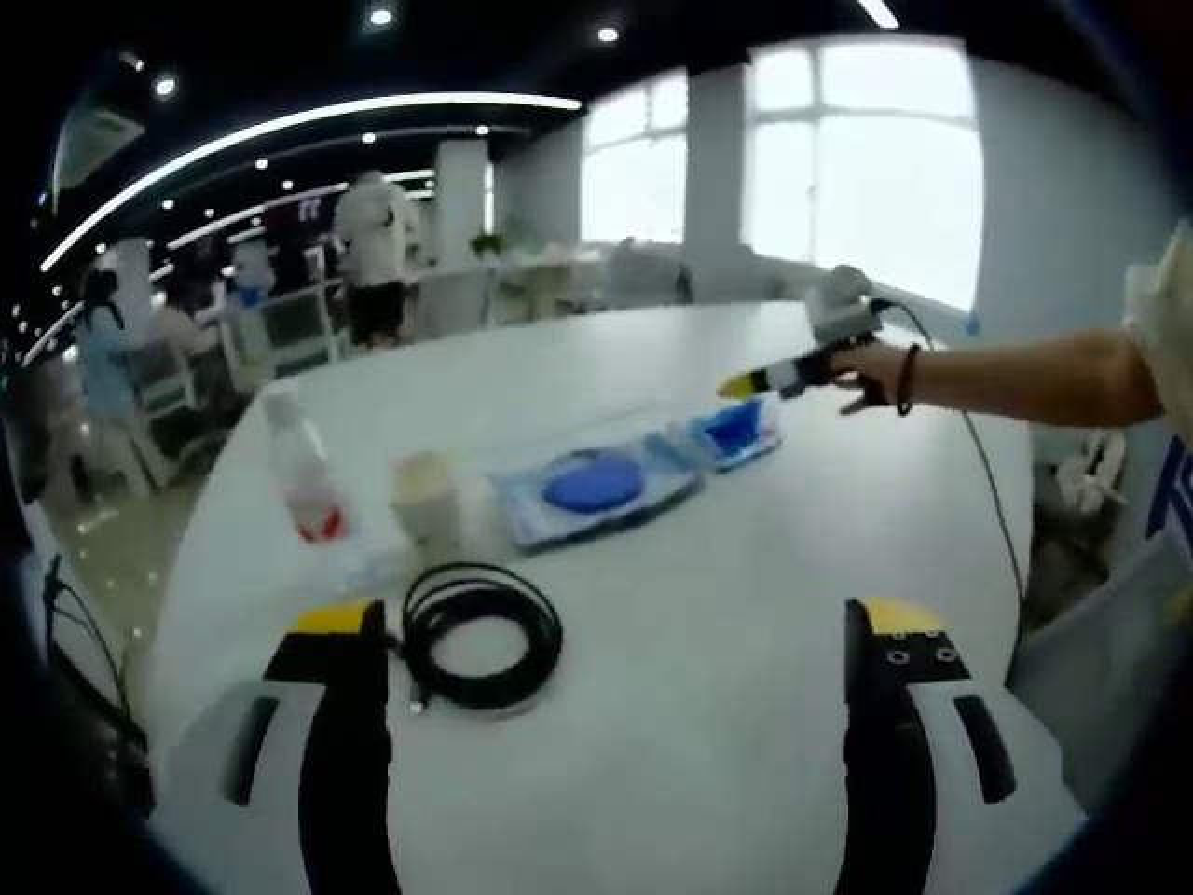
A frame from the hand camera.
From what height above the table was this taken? 24.4 centimetres
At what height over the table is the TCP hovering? 13.9 centimetres
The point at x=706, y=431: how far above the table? 3.3 centimetres
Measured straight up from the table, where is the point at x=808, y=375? 12.5 centimetres
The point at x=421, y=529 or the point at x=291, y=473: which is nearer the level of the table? the point at x=421, y=529
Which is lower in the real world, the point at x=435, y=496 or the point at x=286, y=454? the point at x=435, y=496
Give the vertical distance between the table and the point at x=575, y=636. 0.0 centimetres
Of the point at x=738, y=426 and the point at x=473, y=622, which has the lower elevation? the point at x=473, y=622
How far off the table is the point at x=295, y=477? 11.7 centimetres
